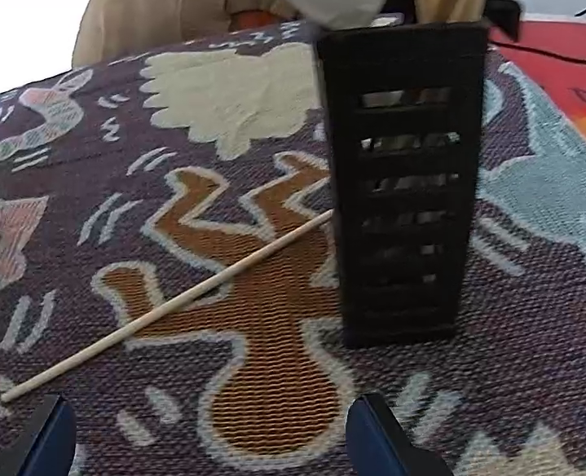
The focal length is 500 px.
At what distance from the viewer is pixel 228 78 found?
414 millimetres

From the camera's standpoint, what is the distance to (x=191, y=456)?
16.4 centimetres

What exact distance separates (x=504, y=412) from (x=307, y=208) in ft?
0.473

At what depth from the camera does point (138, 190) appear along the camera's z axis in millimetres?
299

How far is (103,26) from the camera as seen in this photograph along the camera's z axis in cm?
65.1

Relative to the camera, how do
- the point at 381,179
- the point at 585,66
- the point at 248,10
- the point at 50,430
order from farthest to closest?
1. the point at 248,10
2. the point at 585,66
3. the point at 381,179
4. the point at 50,430

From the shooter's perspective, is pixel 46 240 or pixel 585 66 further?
pixel 585 66

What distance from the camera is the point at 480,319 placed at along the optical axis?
19.4cm

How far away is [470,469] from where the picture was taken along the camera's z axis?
14.6cm

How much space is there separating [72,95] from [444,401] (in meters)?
0.444

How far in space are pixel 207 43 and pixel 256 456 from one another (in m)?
0.452

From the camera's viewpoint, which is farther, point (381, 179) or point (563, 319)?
point (563, 319)

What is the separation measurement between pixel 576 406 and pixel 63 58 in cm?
193.5

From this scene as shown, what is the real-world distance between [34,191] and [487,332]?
0.301 m

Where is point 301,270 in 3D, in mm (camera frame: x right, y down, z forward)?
(4, 15, 229)

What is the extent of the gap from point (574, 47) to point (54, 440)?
520 mm

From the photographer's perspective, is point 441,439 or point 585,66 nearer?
point 441,439

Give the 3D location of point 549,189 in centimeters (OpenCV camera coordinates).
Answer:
(14.1, -2.8, 24.8)

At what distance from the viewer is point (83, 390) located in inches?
7.48

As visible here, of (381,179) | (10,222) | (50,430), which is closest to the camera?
(50,430)

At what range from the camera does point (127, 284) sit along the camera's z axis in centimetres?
23.5

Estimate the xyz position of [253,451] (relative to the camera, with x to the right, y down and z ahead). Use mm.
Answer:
(-12, 74, 164)

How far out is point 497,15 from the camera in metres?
0.125
